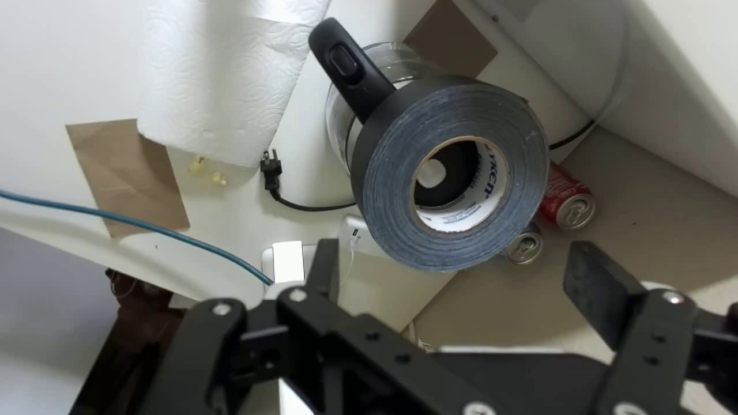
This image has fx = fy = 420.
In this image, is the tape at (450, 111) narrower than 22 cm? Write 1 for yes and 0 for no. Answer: 1
